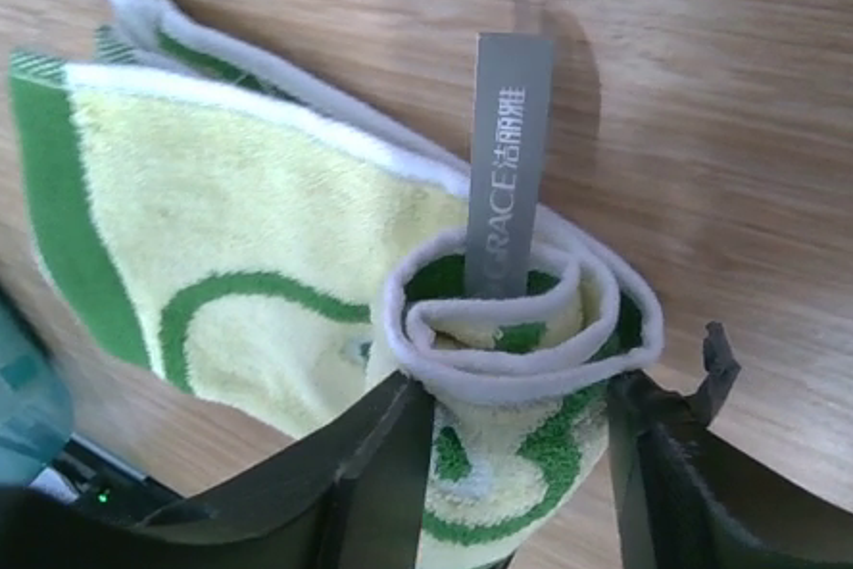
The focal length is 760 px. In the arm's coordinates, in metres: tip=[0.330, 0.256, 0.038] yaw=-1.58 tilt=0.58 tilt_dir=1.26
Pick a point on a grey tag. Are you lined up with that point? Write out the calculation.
Grey tag: pixel (515, 60)
Where the gripper would land: (519, 376)
Error right in the image: about -0.006 m
Error up in the image: about 0.062 m
Image right, in the arm's axes = (cos(yaw), sin(yaw)) = (cos(-1.58), sin(-1.58)) = (-0.009, -1.000)
Image up, in the arm's axes = (-sin(yaw), cos(yaw)) = (1.000, -0.009)
Move = error right * image right + error up * image up = -0.006 * (-0.009, -1.000) + 0.062 * (1.000, -0.009) = (0.062, 0.005) m
Target = tip + move = (0.330, 0.256) + (0.062, 0.005) = (0.392, 0.261) m
Distance to move = sqrt(0.062^2 + 0.005^2) = 0.062 m
Lined up (within 0.02 m)? 0.062 >= 0.02, so no
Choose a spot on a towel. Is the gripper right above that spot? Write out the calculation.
Towel: pixel (246, 229)
Where the gripper would land: (519, 376)
Error right in the image: about -0.080 m
Error up in the image: about 0.003 m
Image right, in the arm's axes = (cos(yaw), sin(yaw)) = (cos(-1.58), sin(-1.58)) = (-0.009, -1.000)
Image up, in the arm's axes = (-sin(yaw), cos(yaw)) = (1.000, -0.009)
Move = error right * image right + error up * image up = -0.080 * (-0.009, -1.000) + 0.003 * (1.000, -0.009) = (0.004, 0.080) m
Target = tip + move = (0.330, 0.256) + (0.004, 0.080) = (0.334, 0.336) m
Distance to move = sqrt(0.004^2 + 0.080^2) = 0.080 m
Lined up (within 0.02 m)? 0.080 >= 0.02, so no
